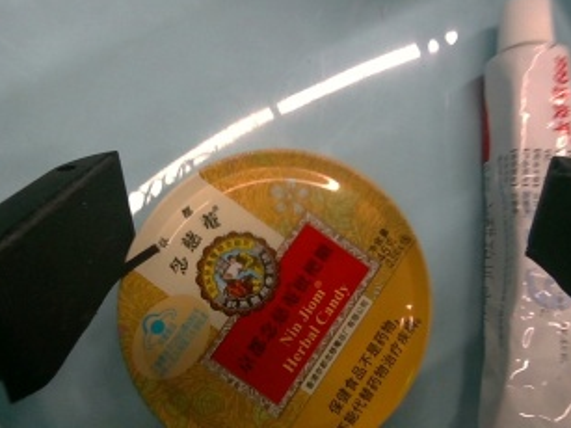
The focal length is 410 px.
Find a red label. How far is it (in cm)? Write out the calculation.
Position in the image: (266, 348)
Edge pixels: (244, 383), (342, 247)
Span in pixels = √((342 - 244)² + (383 - 247)²) = 168 px
Physical span ≈ 3.6 cm
Distance = focal length · physical span / span in pixels = 410 · 3.6 / 168 = 8.8 cm
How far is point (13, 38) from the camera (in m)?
0.112
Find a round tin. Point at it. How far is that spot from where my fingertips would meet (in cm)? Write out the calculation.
Where the fingertips would meet: at (320, 187), depth ≈ 10.8 cm
Round tin: at (278, 306), depth ≈ 8.9 cm
Ahead = object depth - fingertip depth = 8.9 - 10.8 = -1.9 cm
Right of the fingertips ≈ -1.0 cm
Down from the fingertips ≈ 2.7 cm
Total distance = √(ahead² + right² + down²) = √((-1.9)² + (-1.0)² + 2.7²) = 3.4 cm
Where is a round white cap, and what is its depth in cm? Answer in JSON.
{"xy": [525, 25], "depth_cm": 11.2}
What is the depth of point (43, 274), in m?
0.061
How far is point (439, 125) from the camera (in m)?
0.123
